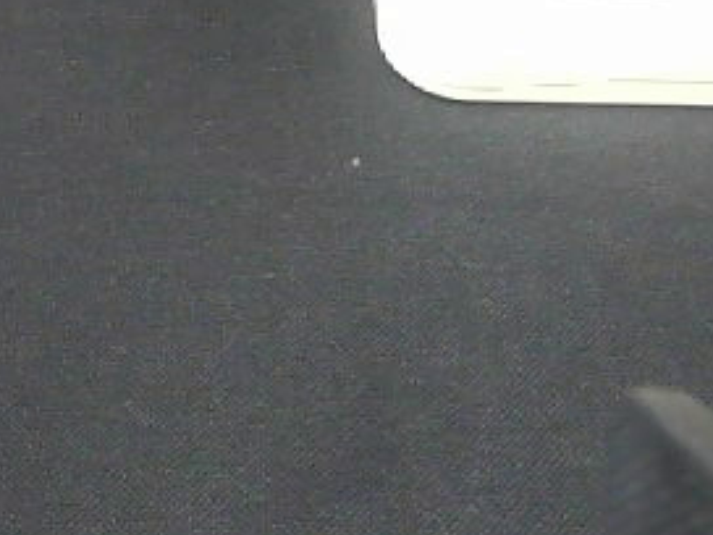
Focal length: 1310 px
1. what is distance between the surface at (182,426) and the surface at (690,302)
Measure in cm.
16.6
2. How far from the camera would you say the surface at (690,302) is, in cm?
43.3
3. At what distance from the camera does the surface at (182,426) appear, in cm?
39.3
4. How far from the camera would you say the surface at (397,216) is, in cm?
44.3
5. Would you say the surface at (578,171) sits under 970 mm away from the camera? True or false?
True
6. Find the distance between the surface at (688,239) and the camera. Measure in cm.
44.7
